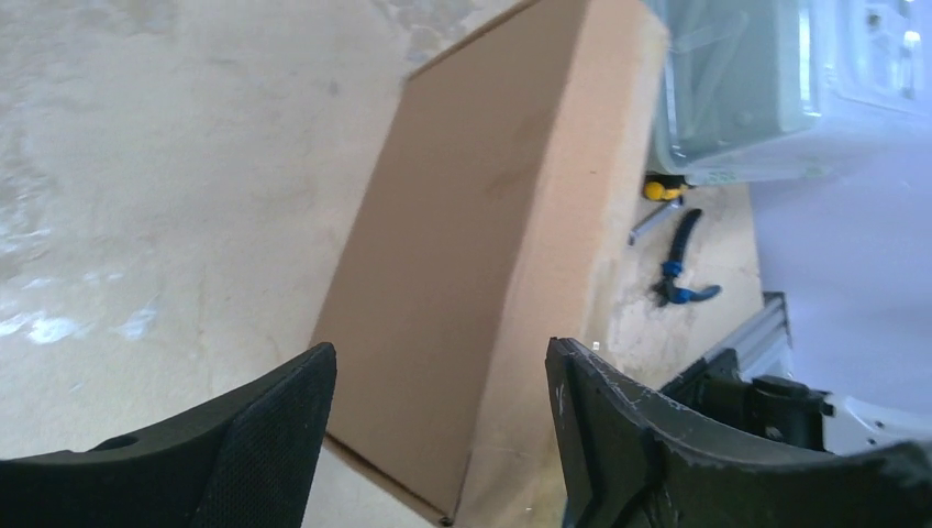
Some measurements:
the box at column 496, row 217 left/right of gripper:
right
